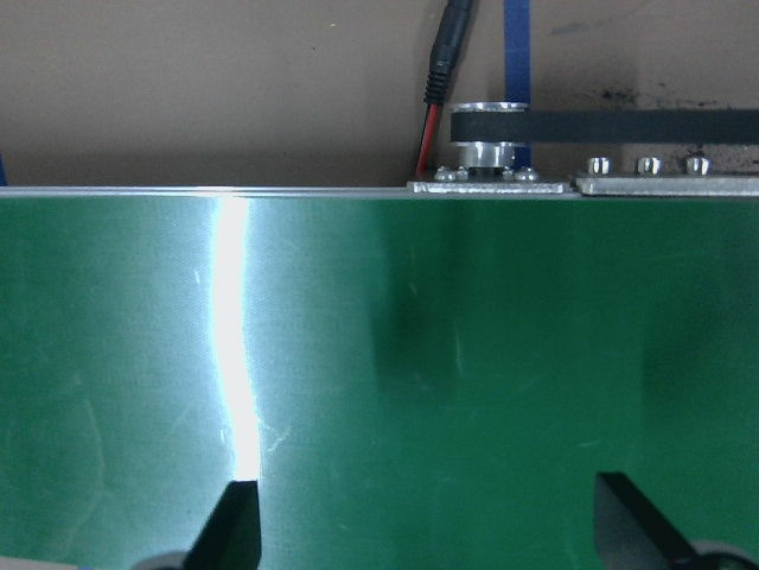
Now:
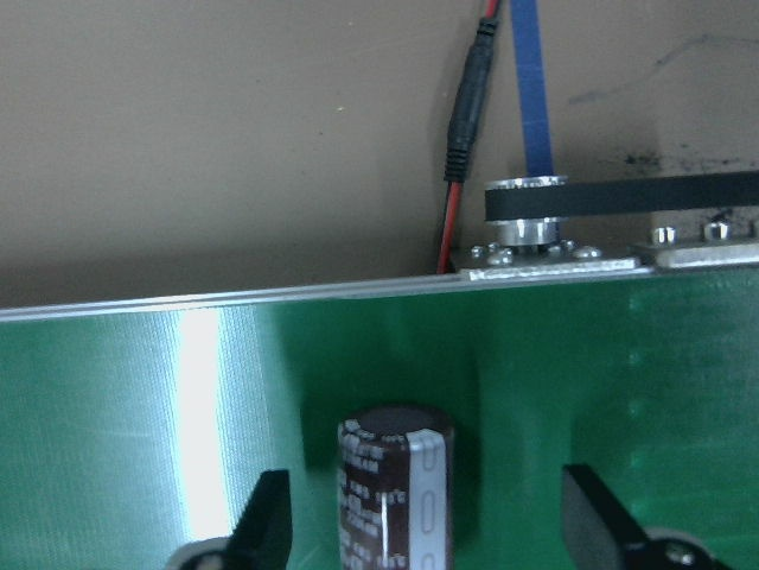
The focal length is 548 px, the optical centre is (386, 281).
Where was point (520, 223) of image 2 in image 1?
[478, 146]
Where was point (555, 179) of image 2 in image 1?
[514, 106]
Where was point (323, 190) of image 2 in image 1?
[313, 103]
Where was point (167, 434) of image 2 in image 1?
[153, 303]
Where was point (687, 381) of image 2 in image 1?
[601, 300]
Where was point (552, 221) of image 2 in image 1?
[508, 145]
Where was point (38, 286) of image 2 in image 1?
[60, 173]
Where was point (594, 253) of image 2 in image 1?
[531, 177]
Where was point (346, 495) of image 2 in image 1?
moved
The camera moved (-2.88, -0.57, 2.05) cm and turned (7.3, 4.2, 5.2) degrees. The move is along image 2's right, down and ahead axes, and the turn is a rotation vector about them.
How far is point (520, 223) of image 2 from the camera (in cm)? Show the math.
Same point in image 1: (478, 146)
Lens distortion: small
With the camera's turn undone = (478, 146) rotated by (-7.3, -4.2, -5.2) degrees = (426, 213)
Parallax in x = 426 - 520 = -94 px
Pixels from centre = 426 - 386 = 40 px
Depth = (focal length * move right - pixels from centre * move ahead) / parallax = (548 * (-2.88) - 40 * 2.05) / (-94) = (-1578.24 - 82) / (-94) = -1660.24 / (-94) = 17.7 cm
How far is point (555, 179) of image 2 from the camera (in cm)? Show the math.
Same point in image 1: (514, 106)
Lens distortion: small
With the camera's turn undone = (514, 106) rotated by (-7.3, -4.2, -5.2) degrees = (456, 174)
Parallax in x = 456 - 555 = -99 px
Pixels from centre = 456 - 386 = 70 px
Depth = (focal length * move right - pixels from centre * move ahead) / parallax = (548 * (-2.88) - 70 * 2.05) / (-99) = (-1578.24 - 143.5) / (-99) = -1721.74 / (-99) = 17.4 cm
